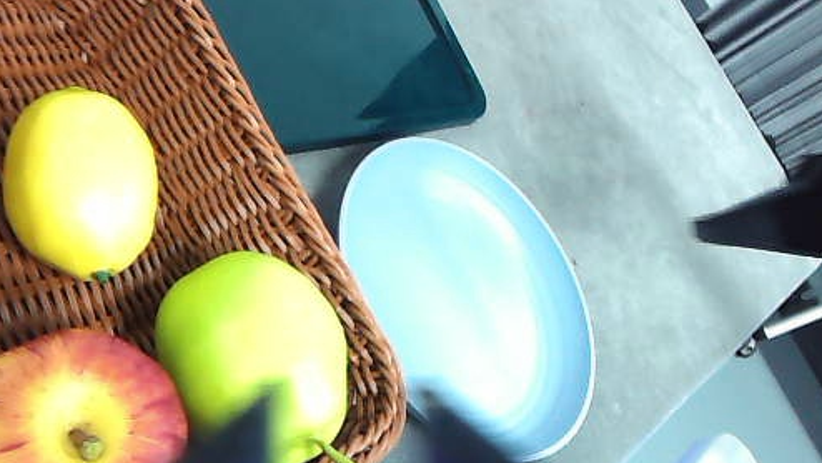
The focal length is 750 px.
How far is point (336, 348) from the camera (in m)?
0.287
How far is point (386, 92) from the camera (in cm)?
50.5
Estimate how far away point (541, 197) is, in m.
0.575
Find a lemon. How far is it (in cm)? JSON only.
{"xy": [82, 180], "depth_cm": 27.6}
